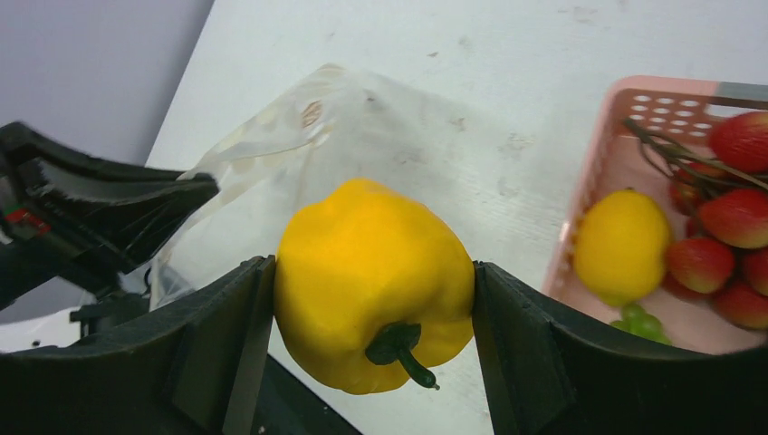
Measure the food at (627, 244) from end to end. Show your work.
Real span ≈ 7.5 cm
Endpoints: (580, 278), (666, 217)
Span in the image = sqrt((666 - 580)^2 + (278 - 217)^2) = 105 px
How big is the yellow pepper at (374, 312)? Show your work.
Real span ≈ 7.5 cm
Endpoints: (374, 181), (374, 391)
Span in the image = 391 - 181 = 210 px
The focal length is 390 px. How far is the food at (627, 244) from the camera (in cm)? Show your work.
Distance from the camera = focal length * real span / span in the image = 390 * 7.5 / 105 = 27.9 cm
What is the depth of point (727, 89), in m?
0.266
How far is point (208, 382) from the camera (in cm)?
8.7
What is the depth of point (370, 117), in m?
0.489
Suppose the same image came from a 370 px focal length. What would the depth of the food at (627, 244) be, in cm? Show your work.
Distance from the camera = focal length * real span / span in the image = 370 * 7.5 / 105 = 26.4 cm
